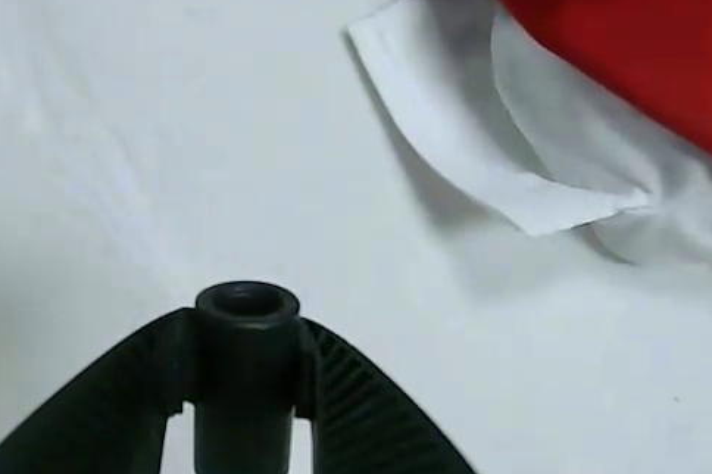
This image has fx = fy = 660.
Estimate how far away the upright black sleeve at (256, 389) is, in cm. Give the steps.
Actual size ≈ 1.9 cm
Edges: (199, 389), (297, 389)
Size in pixels = 297 - 199 = 98 px
Depth = focal length × actual size / size in pixels = 660 × 1.9 / 98 = 12.8 cm
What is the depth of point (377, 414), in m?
0.105
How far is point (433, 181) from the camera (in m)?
0.263
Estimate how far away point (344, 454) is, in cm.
9.5
